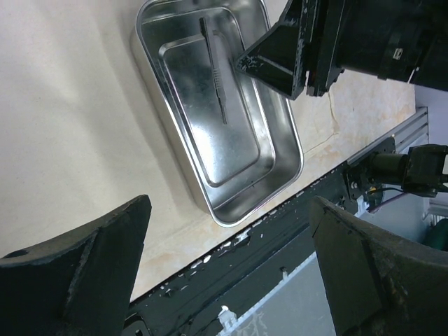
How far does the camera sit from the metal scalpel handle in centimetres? 32
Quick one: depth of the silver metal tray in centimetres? 35
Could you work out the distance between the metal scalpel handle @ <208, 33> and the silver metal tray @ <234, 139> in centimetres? 13
